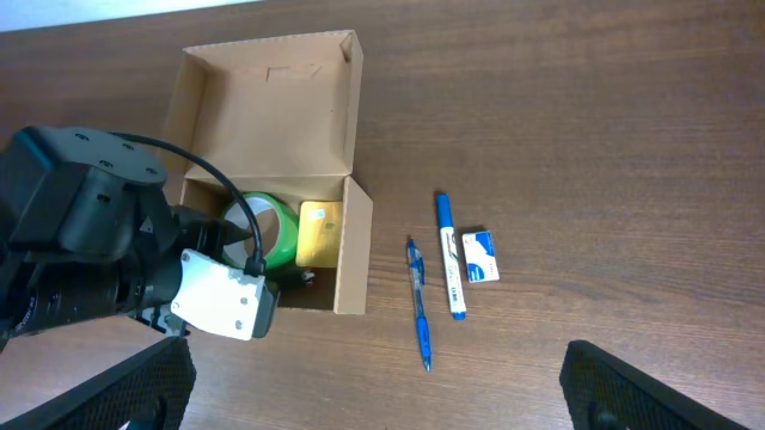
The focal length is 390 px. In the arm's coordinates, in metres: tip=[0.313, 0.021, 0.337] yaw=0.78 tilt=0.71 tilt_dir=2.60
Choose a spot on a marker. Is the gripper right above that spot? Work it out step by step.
Marker: at (458, 306)
Going straight down, the gripper lands at: (446, 324)
Error right in the picture: about 0.013 m
Error up in the picture: about 0.018 m
Picture right, in the arm's axes = (cos(yaw), sin(yaw)) = (cos(0.78), sin(0.78)) = (0.711, 0.703)
Picture up, in the arm's axes = (-sin(yaw), cos(yaw)) = (-0.703, 0.711)
Move = error right * picture right + error up * picture up = 0.013 * (0.711, 0.703) + 0.018 * (-0.703, 0.711) = (-0.003, 0.022) m
Goal = tip + move = (0.313, 0.021) + (-0.003, 0.022) = (0.310, 0.043) m
Distance to move = sqrt((-0.003)^2 + 0.022^2) = 0.022 m
Lined up (within 0.02 m)? 0.022 >= 0.02, so no
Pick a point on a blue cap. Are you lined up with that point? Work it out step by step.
Blue cap: at (442, 198)
Going straight down, the gripper lands at: (446, 324)
Error right in the picture: about 0.001 m
Error up in the picture: about 0.139 m
Picture right, in the arm's axes = (cos(yaw), sin(yaw)) = (cos(0.78), sin(0.78)) = (0.711, 0.703)
Picture up, in the arm's axes = (-sin(yaw), cos(yaw)) = (-0.703, 0.711)
Move = error right * picture right + error up * picture up = 0.001 * (0.711, 0.703) + 0.139 * (-0.703, 0.711) = (-0.097, 0.100) m
Goal = tip + move = (0.313, 0.021) + (-0.097, 0.100) = (0.216, 0.121) m
Distance to move = sqrt((-0.097)^2 + 0.100^2) = 0.139 m
Lined up (within 0.02 m)? 0.139 >= 0.02, so no
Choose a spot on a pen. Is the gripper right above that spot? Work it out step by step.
Pen: at (412, 252)
Going straight down, the gripper lands at: (446, 324)
Error right in the picture: about -0.035 m
Error up in the picture: about 0.078 m
Picture right, in the arm's axes = (cos(yaw), sin(yaw)) = (cos(0.78), sin(0.78)) = (0.711, 0.703)
Picture up, in the arm's axes = (-sin(yaw), cos(yaw)) = (-0.703, 0.711)
Move = error right * picture right + error up * picture up = -0.035 * (0.711, 0.703) + 0.078 * (-0.703, 0.711) = (-0.080, 0.031) m
Goal = tip + move = (0.313, 0.021) + (-0.080, 0.031) = (0.233, 0.052) m
Distance to move = sqrt((-0.080)^2 + 0.031^2) = 0.086 m
Lined up (within 0.02 m)? 0.086 >= 0.02, so no
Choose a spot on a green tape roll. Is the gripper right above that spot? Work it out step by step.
Green tape roll: at (277, 226)
Going straight down, the gripper lands at: (446, 324)
Error right in the picture: about -0.194 m
Error up in the picture: about 0.111 m
Picture right, in the arm's axes = (cos(yaw), sin(yaw)) = (cos(0.78), sin(0.78)) = (0.711, 0.703)
Picture up, in the arm's axes = (-sin(yaw), cos(yaw)) = (-0.703, 0.711)
Move = error right * picture right + error up * picture up = -0.194 * (0.711, 0.703) + 0.111 * (-0.703, 0.711) = (-0.216, -0.057) m
Goal = tip + move = (0.313, 0.021) + (-0.216, -0.057) = (0.097, -0.036) m
Distance to move = sqrt((-0.216)^2 + (-0.057)^2) = 0.223 m
Lined up (within 0.02 m)? 0.223 >= 0.02, so no
